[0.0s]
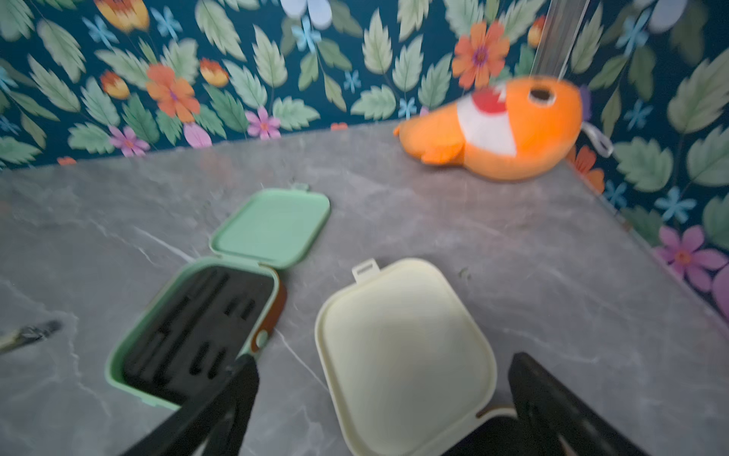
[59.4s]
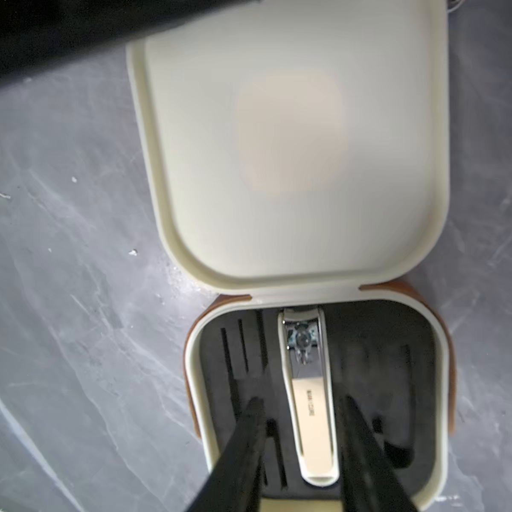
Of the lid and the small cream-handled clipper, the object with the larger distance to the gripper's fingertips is the lid.
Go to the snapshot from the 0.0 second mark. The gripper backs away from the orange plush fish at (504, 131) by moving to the left.
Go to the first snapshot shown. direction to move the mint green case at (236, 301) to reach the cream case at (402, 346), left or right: right
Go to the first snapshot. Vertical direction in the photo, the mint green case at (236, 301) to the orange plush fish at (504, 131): up.
